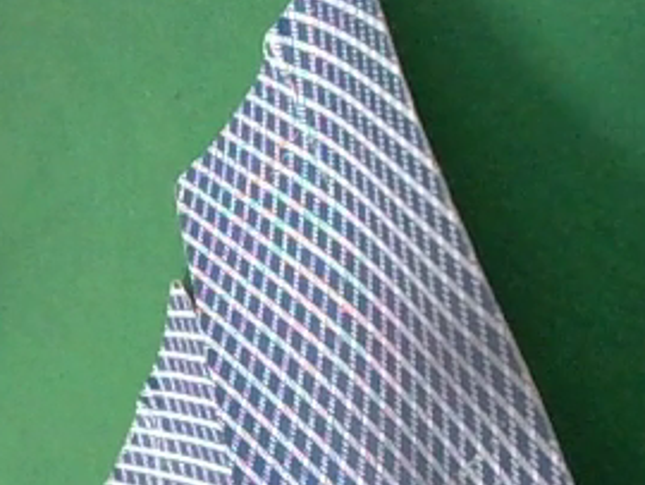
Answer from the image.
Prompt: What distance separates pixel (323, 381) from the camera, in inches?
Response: It's roughly 4.3 inches from the lens.

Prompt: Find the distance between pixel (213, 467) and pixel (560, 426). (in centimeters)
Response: That's roughly 5.6 centimeters.

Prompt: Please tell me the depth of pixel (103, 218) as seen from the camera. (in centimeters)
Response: Pixel (103, 218) sits about 18.4 centimeters away.

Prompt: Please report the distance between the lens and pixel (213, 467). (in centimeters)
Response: Somewhere near 13.3 centimeters.

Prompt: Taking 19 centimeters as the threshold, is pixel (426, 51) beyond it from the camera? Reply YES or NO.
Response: NO.

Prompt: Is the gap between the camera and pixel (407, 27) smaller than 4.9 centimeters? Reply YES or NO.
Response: NO.

